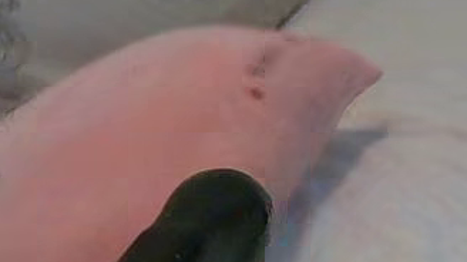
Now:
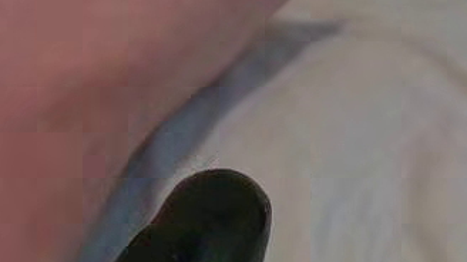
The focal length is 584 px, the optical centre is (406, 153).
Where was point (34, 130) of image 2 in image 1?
hidden
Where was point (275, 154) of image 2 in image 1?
[364, 250]
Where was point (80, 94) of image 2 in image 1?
hidden
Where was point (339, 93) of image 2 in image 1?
[404, 187]
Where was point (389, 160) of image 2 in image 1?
out of view
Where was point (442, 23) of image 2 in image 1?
out of view
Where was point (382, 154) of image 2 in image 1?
[459, 235]
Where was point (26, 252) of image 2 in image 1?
out of view
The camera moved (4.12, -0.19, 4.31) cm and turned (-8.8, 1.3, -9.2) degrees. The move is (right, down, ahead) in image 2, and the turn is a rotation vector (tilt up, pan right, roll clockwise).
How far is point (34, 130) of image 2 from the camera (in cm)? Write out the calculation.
In image 1: hidden, so can't triangulate
Depth ≈ 26.2 cm
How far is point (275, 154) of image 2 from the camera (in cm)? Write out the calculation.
In image 1: (364, 250)
Lens distortion: small
Corrected for the turn = (364, 250) rotated by (8.8, -1.3, 9.2) degrees = (344, 151)
Parallax in x = 344 − 275 = 69 px
Pixels from centre = 344 − 406 = -62 px
Depth = (focal length × move right − pixels from centre × move ahead) ÷ parallax = (584 × 4.12 − (-62) × 4.31) ÷ 69 = (2406.08 − (-267.22)) ÷ 69 = 2673.3 ÷ 69 = 38.7 cm
